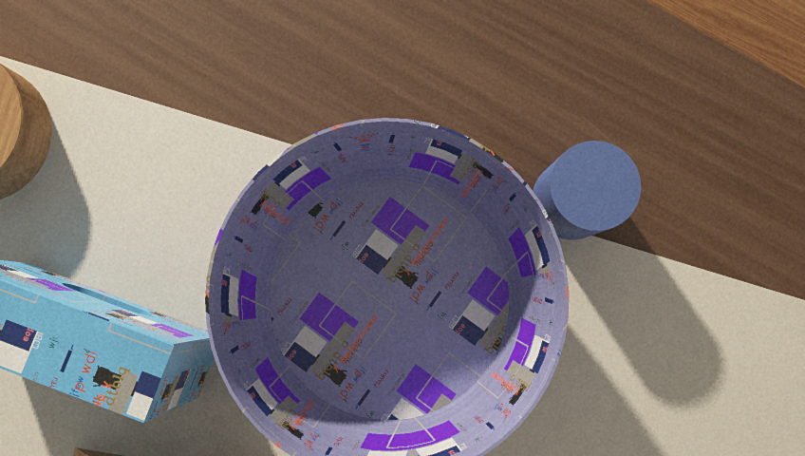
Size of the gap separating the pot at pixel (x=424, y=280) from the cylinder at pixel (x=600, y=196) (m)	0.010
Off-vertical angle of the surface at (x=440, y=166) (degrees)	16
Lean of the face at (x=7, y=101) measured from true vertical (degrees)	90
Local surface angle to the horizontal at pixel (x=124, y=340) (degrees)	0
